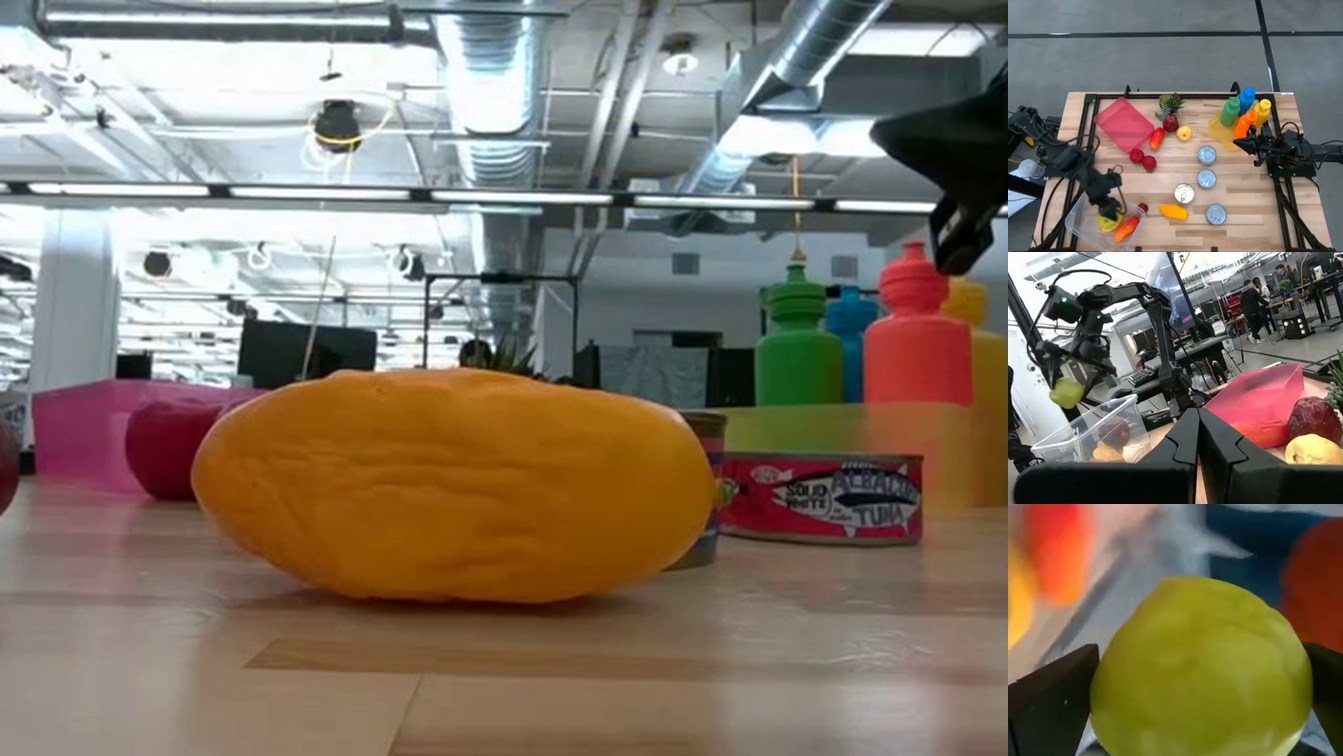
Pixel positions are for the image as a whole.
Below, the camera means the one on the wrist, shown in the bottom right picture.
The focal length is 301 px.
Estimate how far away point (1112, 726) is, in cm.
8.5
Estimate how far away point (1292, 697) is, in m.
0.083
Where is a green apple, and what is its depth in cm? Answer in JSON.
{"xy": [1200, 670], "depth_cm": 7.8}
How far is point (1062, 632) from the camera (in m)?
0.349
